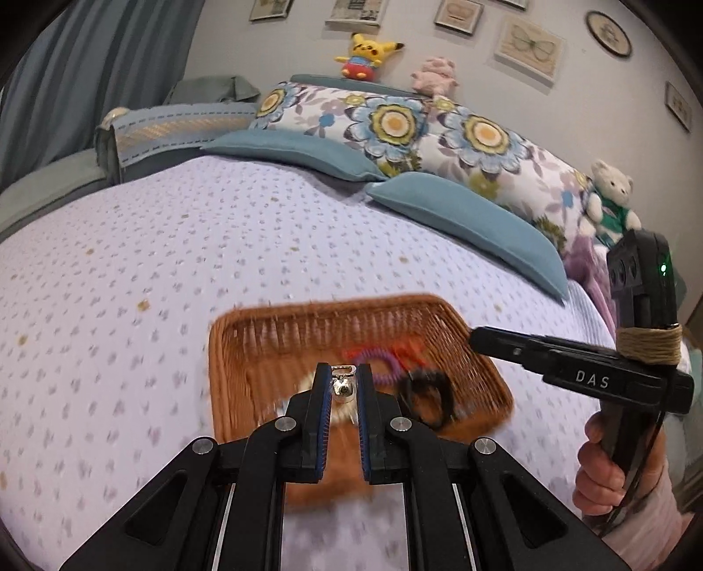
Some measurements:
[request] Give me the range from the camera to the small silver bell earring @ column 342, row 385.
[reply] 12.6 cm.
[request] is point column 559, row 362 further away than 20 cm from cam
(Y/N)
[reply] N.
[request] What is the distance between the camera and the wicker basket @ column 246, row 325?
[reply] 26.3 cm.
[request] how far away is point column 381, row 117 from the camera in this shot
[reply] 79.5 cm.
